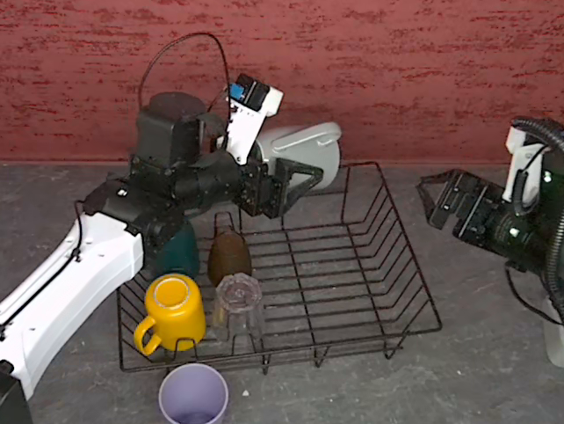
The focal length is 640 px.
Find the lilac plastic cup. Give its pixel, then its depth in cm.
(194, 396), 83.2 cm
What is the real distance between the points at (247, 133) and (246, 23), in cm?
39.1
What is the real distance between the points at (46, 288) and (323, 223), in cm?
70.0
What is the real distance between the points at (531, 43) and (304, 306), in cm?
58.2
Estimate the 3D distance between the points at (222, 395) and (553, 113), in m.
0.833
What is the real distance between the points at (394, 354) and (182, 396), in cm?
33.3
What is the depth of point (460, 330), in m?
1.017
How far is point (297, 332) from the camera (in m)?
0.999
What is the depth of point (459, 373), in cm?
96.8
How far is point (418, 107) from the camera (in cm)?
116.5
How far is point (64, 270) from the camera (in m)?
0.544
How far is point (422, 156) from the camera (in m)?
1.260
